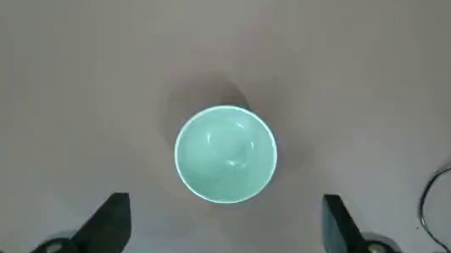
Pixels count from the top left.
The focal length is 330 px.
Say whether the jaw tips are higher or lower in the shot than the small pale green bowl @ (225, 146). Lower
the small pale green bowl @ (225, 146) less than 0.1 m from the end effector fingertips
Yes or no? No
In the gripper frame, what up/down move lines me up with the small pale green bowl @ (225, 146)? Down by 0.053 m
